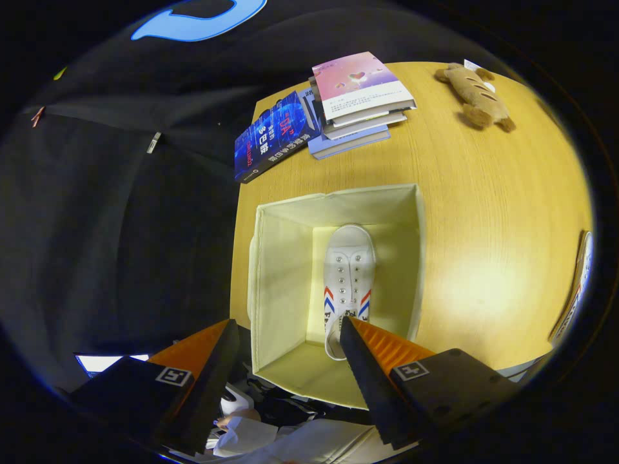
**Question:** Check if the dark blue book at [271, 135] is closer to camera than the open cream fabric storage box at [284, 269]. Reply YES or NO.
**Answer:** NO.

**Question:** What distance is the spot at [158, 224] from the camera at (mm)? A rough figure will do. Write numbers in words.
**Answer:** Six hundred sixty-three millimetres.

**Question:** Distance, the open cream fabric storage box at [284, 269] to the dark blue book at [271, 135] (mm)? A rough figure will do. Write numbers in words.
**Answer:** Three hundred fifty-three millimetres.

